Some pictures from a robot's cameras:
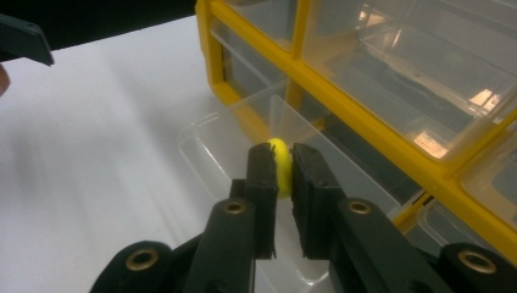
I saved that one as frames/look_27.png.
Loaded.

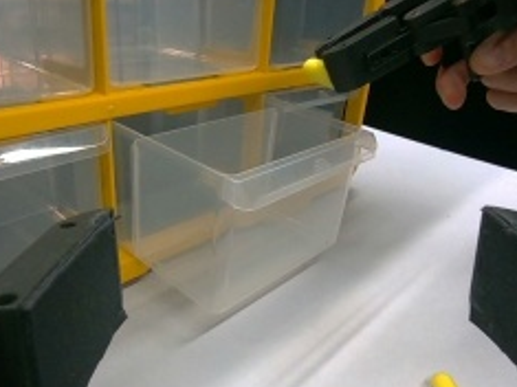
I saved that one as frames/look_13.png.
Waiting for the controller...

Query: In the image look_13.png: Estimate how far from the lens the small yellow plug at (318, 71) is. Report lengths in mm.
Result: About 241 mm.
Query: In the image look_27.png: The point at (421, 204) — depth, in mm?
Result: About 146 mm.
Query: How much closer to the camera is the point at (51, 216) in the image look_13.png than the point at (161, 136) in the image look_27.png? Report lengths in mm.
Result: 52 mm.
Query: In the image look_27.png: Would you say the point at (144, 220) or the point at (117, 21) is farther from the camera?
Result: The point at (117, 21).
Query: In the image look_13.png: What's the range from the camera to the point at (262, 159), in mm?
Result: About 331 mm.
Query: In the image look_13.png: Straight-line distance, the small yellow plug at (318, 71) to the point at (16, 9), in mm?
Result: About 140 mm.
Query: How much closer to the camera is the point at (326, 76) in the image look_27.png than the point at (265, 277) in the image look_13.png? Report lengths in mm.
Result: 102 mm.
